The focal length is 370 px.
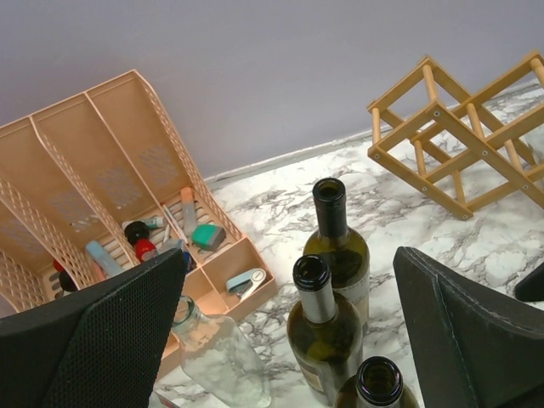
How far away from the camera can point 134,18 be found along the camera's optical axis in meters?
0.574

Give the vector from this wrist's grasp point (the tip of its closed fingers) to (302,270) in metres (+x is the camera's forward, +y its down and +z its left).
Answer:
(0.129, 0.030, -0.016)

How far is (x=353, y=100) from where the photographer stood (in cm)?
76.4

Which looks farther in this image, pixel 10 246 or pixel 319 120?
pixel 319 120

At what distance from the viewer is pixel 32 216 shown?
0.580 metres

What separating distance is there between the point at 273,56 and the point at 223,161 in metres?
0.242

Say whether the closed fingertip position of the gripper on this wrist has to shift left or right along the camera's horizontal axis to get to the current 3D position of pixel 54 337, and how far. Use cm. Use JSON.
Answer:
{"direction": "left", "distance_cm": 5.0}

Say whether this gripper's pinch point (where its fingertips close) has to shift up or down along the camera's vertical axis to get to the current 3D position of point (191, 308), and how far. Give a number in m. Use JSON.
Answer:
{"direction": "down", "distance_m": 0.067}

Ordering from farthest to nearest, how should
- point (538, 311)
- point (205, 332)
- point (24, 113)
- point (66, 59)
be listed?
point (24, 113), point (66, 59), point (205, 332), point (538, 311)

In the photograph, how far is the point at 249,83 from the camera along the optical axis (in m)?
0.687

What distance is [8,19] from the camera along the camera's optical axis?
1.798 feet

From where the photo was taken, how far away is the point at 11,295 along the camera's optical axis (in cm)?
56.8

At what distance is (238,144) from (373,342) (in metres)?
0.468

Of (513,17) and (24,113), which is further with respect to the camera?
(513,17)

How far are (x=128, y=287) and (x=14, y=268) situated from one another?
65.0 cm

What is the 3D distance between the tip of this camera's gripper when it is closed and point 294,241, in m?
0.509

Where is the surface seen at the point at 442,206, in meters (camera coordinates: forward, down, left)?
(0.591, 0.003, -0.285)

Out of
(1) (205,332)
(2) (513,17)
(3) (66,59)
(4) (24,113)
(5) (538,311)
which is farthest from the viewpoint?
(2) (513,17)

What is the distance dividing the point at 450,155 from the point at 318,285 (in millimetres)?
572

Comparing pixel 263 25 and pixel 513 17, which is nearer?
pixel 263 25

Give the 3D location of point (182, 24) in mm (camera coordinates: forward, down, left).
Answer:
(592, -281, 139)

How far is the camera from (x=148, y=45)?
1.985 feet

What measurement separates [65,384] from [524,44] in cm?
98.9

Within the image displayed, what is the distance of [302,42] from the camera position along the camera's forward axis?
0.652 m

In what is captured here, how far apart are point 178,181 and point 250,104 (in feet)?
0.688

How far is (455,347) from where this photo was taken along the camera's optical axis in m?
0.089

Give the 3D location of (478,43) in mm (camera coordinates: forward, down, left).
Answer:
(732, -337, -432)
